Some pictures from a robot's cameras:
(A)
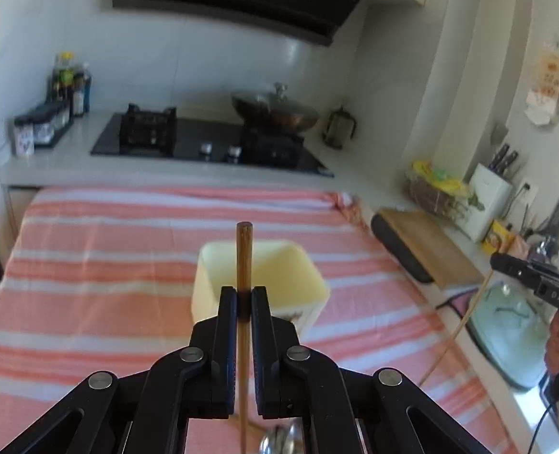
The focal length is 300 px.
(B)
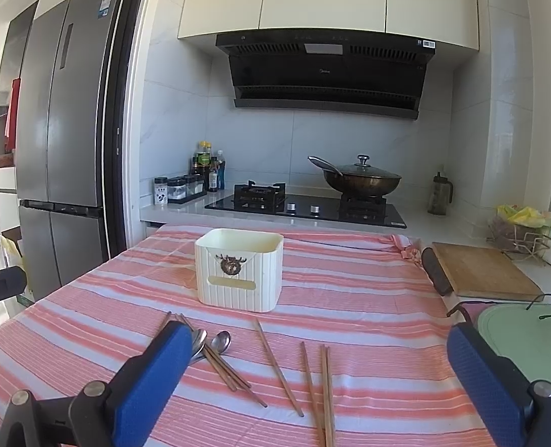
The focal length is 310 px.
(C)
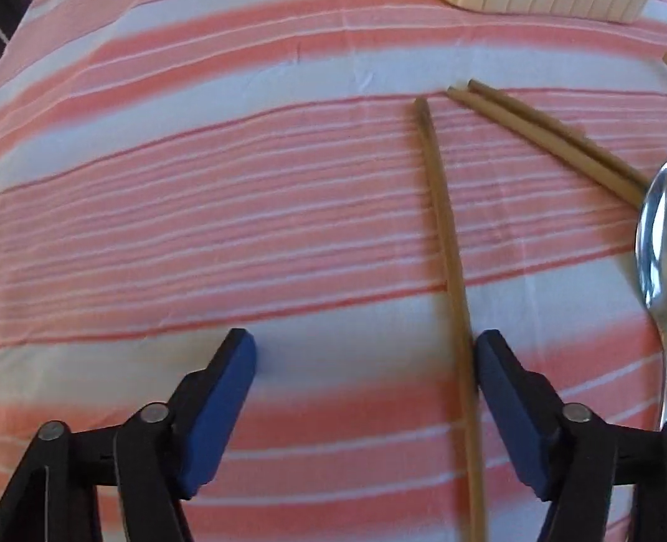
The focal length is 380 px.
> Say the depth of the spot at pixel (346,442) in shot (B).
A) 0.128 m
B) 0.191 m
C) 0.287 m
C
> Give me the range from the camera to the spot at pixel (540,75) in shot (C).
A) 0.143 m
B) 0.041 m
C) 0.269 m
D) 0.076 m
A
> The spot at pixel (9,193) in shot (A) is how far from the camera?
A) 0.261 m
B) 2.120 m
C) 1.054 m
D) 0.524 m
D
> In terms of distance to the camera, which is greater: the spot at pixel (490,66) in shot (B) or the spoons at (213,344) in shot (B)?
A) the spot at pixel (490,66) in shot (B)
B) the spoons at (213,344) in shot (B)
A
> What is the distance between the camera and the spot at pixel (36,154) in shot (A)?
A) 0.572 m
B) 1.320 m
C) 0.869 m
A
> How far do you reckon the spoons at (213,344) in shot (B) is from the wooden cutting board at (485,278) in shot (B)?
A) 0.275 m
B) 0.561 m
B
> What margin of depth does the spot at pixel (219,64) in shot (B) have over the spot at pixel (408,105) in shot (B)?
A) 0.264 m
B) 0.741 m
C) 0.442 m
A
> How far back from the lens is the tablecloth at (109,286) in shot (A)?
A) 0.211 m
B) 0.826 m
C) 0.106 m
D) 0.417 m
D
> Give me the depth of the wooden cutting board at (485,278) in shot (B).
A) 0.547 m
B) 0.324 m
A
